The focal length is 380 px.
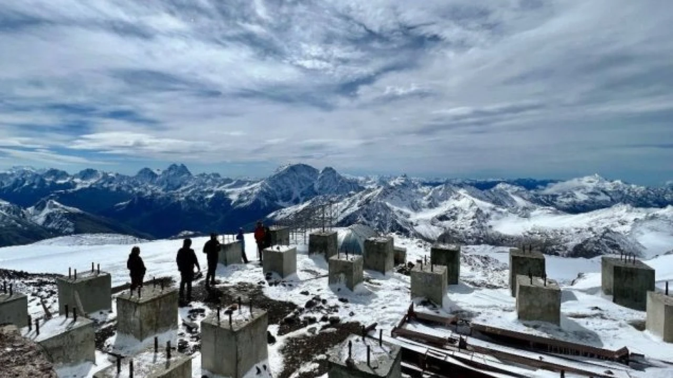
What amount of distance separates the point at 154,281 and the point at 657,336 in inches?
528

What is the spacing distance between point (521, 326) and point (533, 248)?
6.02 meters

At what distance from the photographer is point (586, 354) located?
827 centimetres

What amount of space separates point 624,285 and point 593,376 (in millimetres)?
6935

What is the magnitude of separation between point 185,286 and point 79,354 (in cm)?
605

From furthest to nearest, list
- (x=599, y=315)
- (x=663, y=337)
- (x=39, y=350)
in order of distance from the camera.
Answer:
1. (x=599, y=315)
2. (x=663, y=337)
3. (x=39, y=350)

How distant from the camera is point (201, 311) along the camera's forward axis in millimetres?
11852

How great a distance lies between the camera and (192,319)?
11.2 m

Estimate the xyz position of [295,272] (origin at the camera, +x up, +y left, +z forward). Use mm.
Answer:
(-3530, 1737, 16000)

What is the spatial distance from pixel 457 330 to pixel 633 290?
7.09 m

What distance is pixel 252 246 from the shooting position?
27.9 m

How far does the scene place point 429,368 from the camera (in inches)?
297

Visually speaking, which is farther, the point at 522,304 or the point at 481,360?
the point at 522,304

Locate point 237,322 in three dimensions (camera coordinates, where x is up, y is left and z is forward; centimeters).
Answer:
(-288, 213, 820)

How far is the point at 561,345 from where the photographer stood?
8445mm

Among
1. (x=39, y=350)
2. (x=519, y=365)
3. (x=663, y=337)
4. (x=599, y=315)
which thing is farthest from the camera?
(x=599, y=315)

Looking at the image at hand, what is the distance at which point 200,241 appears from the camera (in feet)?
107

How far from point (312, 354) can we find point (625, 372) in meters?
6.49

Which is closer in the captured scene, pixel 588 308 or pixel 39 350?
pixel 39 350

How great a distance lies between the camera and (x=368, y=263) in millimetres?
16750

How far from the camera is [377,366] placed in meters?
6.39

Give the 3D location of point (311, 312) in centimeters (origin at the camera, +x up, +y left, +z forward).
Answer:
(-381, 77, 1170)

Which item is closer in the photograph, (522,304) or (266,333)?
(266,333)
